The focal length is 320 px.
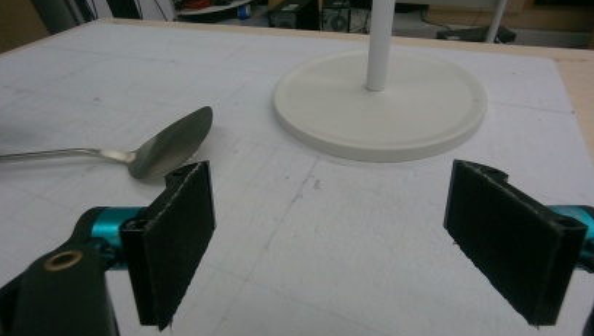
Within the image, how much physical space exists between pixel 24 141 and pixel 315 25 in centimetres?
183.2

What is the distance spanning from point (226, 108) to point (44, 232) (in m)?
0.188

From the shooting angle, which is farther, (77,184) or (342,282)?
(77,184)

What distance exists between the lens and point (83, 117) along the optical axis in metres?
0.347

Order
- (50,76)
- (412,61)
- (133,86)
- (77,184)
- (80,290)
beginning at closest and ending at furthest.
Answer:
1. (80,290)
2. (77,184)
3. (412,61)
4. (133,86)
5. (50,76)

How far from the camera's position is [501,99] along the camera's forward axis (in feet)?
1.020

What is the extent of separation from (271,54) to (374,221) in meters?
0.314

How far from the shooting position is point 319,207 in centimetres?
22.3

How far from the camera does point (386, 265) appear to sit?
18.5 centimetres

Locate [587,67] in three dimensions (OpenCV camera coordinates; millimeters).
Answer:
(326, -113, 353)

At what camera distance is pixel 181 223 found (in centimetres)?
7.9

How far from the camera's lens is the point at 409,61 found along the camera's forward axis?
36.5 cm

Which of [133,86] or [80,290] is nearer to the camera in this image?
[80,290]

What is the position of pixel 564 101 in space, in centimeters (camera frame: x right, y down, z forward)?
(25.6, -6.4, 30.1)

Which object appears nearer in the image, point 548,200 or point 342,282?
point 342,282

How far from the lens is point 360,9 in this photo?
2742 millimetres

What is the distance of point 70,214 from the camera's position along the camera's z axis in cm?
23.5

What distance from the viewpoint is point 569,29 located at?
1975 mm

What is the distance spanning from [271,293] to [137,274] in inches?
4.85

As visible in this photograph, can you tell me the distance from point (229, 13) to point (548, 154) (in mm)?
3144

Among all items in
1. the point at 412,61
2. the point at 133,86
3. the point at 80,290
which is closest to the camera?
the point at 80,290

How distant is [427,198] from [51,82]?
49.6 centimetres

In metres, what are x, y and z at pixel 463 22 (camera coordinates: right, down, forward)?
(1.168, -1.021, 2.197)
